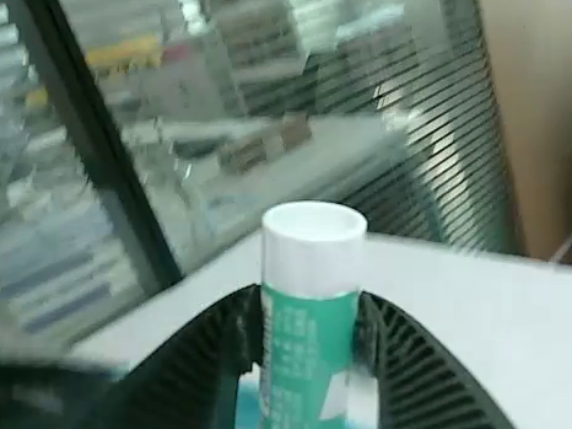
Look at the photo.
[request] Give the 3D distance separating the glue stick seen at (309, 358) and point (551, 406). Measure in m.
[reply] 0.310 m
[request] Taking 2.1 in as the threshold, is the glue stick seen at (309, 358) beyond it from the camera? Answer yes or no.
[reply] yes
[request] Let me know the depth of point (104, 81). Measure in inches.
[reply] 25.7 in
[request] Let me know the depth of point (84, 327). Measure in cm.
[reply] 68.8 cm
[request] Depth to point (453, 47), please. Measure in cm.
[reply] 101.7 cm
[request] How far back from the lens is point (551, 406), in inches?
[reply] 14.3 in
